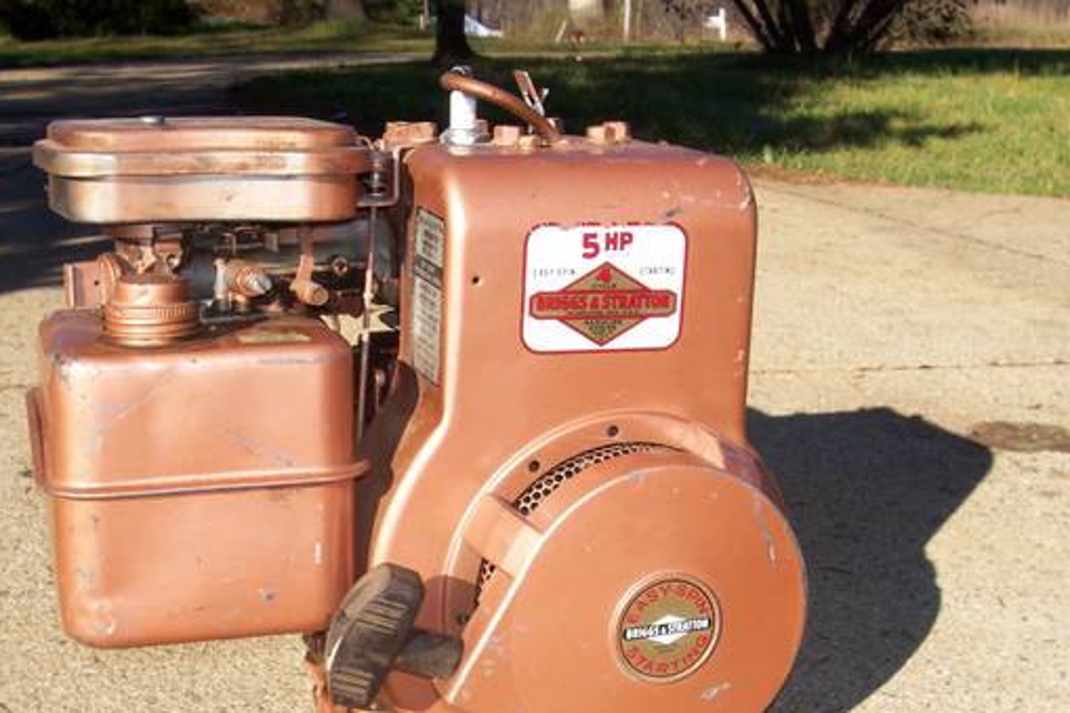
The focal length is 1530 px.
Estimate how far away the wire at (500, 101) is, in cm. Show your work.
Opposite edges: (441, 74), (561, 137)
Real size ≈ 6.1 cm
Size in the image = √((561 − 441)² + (137 − 74)²) = 136 px
Distance from the camera = focal length × real size / size in the image = 1530 × 6.1 / 136 = 68.6 cm
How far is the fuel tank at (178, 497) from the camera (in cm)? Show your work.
Opposite edges: (94, 310), (94, 645)
Real size ≈ 15.5 cm
Size in the image = 645 − 310 = 335 px
Distance from the camera = focal length × real size / size in the image = 1530 × 15.5 / 335 = 70.8 cm
